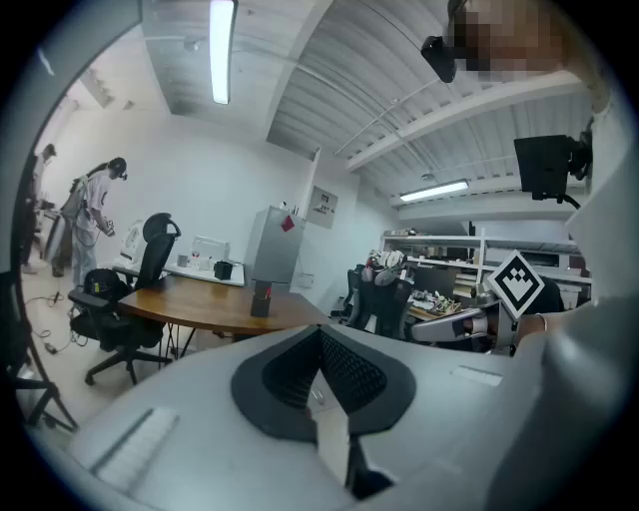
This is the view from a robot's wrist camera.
### Depth-wise, how much farther is pixel (339, 242) than pixel (205, 247)?
A: 301 cm
B: 154 cm
C: 590 cm
B

### Looking at this photo, is pixel (413, 194) farther from the camera than pixel (373, 257)?
A: Yes
B: No
A

### For the log: distance between pixel (205, 247) and pixel (374, 204)?
A: 331 cm
B: 77 cm
C: 160 cm
D: 37 cm
A

